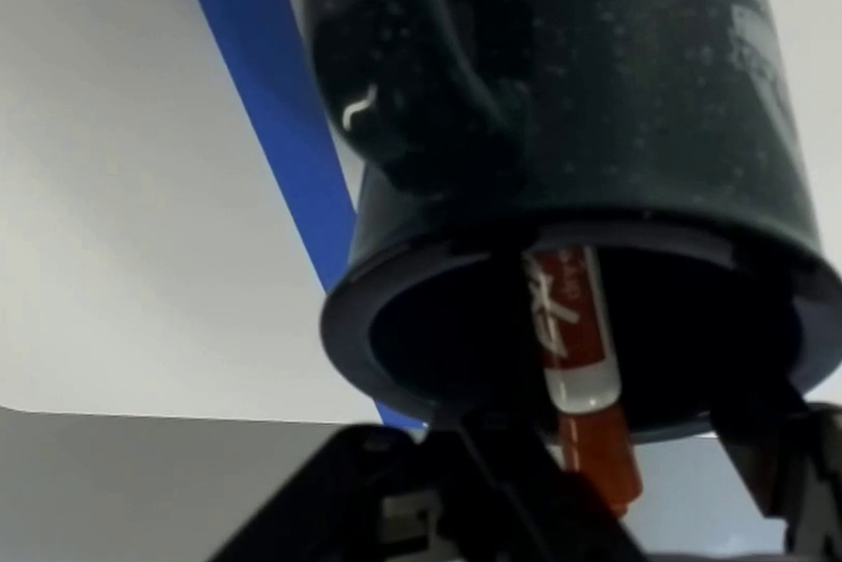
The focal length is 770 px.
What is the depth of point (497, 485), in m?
0.10
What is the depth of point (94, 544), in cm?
106.5
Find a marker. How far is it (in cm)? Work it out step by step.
Location: (578, 342)
Edges: (548, 390), (619, 376)
Size in the image = √((619 - 548)² + (390 - 376)²) = 72 px
Actual size ≈ 1.6 cm
Distance from the camera = focal length · actual size / size in the image = 770 · 1.6 / 72 = 17.1 cm
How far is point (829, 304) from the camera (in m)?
0.13
